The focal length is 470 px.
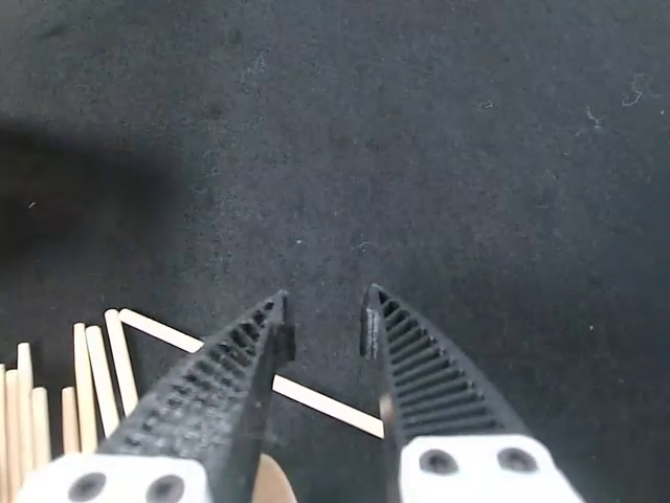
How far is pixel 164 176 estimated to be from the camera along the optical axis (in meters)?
0.226

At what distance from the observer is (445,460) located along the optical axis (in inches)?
3.12

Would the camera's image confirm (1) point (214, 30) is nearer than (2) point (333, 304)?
No

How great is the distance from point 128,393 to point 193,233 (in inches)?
2.81

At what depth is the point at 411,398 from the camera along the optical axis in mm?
94

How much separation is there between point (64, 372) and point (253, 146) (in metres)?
0.128

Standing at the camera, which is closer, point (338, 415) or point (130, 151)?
point (338, 415)

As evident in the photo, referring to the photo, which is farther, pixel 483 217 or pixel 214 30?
pixel 214 30

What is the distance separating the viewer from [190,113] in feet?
0.776

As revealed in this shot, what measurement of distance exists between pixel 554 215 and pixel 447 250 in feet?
0.152

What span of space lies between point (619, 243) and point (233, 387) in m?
0.167

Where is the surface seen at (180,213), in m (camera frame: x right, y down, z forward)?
(-0.068, -0.014, 0.218)

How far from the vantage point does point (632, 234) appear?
0.191m

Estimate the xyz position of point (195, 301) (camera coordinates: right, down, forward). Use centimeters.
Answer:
(-5.7, 2.4, 20.3)

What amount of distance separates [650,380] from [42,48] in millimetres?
330

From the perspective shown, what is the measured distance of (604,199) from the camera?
0.197 meters

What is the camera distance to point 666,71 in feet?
0.699

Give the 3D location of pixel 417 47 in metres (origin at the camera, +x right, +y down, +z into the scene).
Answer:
(0.043, -0.096, 0.234)

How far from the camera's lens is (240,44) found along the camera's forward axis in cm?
24.7

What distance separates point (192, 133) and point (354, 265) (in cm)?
10.5

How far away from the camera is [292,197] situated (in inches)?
8.44
